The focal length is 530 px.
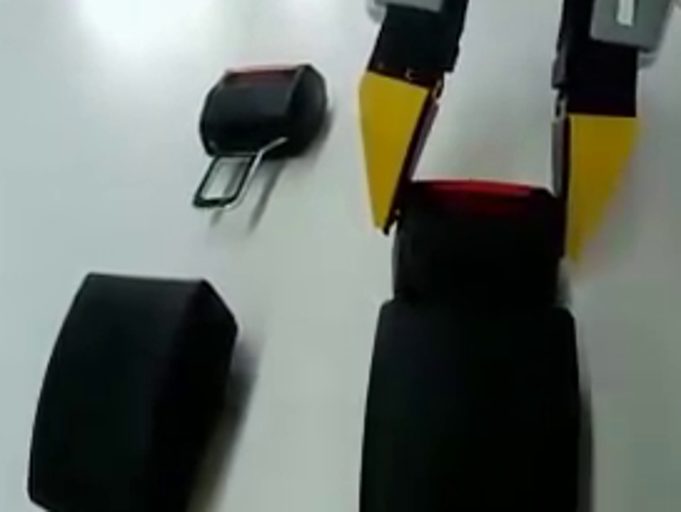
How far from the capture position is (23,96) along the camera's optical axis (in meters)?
0.329

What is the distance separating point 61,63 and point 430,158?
0.312 metres

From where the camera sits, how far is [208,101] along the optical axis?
0.226 m

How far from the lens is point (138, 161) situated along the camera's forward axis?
9.58 inches

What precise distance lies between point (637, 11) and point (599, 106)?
0.035m

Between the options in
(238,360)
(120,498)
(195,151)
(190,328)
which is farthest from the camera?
(195,151)

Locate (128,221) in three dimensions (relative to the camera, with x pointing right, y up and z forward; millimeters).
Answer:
(-92, 15, 215)

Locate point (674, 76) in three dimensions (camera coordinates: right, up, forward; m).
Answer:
(0.186, 0.107, 0.248)

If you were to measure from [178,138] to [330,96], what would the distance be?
0.256 feet

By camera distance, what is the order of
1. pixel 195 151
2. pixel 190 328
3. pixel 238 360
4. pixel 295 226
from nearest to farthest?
pixel 190 328 → pixel 238 360 → pixel 295 226 → pixel 195 151

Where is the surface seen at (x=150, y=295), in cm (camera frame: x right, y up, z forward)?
(-5.5, -1.1, 14.5)

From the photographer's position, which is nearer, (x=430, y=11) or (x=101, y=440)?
(x=101, y=440)

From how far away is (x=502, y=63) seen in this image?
262 millimetres

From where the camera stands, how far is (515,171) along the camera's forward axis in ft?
0.672

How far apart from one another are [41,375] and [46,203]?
0.331ft

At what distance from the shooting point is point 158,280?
150mm

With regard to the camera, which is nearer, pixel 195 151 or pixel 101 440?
pixel 101 440

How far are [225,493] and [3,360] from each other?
0.112 metres

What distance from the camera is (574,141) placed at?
151 mm

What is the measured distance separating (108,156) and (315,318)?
155 mm

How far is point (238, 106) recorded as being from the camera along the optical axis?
0.719 feet

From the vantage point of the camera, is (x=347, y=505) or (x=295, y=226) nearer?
(x=347, y=505)

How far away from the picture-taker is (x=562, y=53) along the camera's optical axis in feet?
0.504
